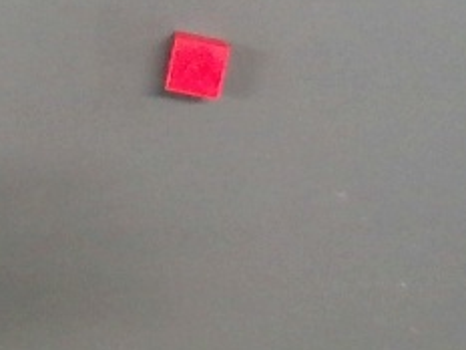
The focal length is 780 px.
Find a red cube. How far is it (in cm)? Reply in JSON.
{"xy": [197, 57], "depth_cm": 51.8}
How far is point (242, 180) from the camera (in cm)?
55.9
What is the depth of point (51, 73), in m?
0.54
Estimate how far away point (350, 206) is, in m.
0.56
